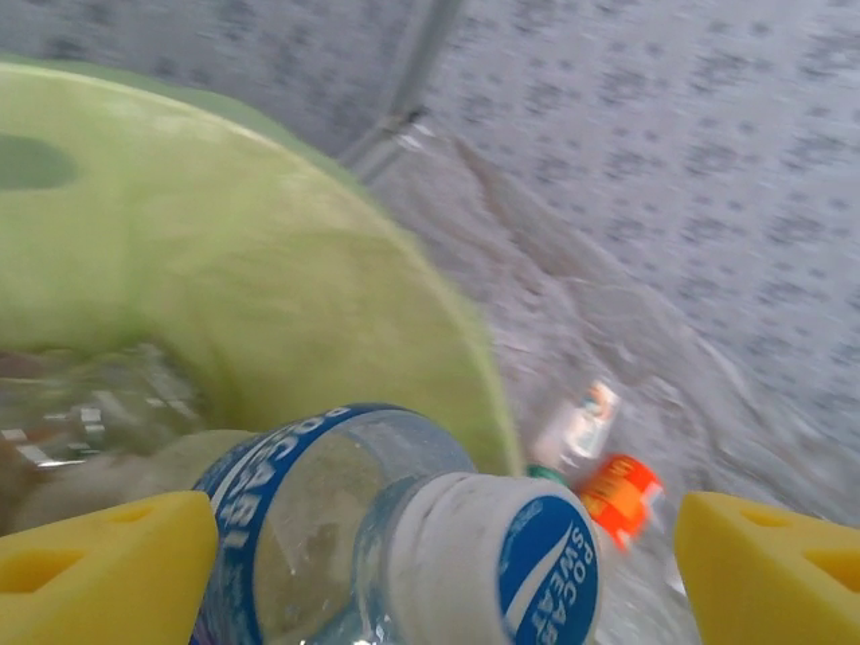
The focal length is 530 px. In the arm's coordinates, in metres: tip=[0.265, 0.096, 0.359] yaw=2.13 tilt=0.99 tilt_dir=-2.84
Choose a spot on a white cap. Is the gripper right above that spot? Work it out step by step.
White cap: at (493, 554)
Where the gripper would land: (443, 521)
Offset right in the picture ≈ 0.003 m
Offset up in the picture ≈ -0.007 m
Picture right, in the arm's axes = (cos(yaw), sin(yaw)) = (cos(2.13), sin(2.13)) = (-0.531, 0.848)
Picture up, in the arm's axes = (-sin(yaw), cos(yaw)) = (-0.848, -0.531)
Move = offset right × picture right + offset up × picture up = 0.003 × (-0.531, 0.848) + (-0.007) × (-0.848, -0.531) = (0.004, 0.006) m
Goal = tip + move = (0.265, 0.096) + (0.004, 0.006) = (0.269, 0.102) m
Distance to move = √(0.004² + 0.006²) = 0.007 m
Lined up (within 0.02 m)? 0.007 < 0.02, so yes
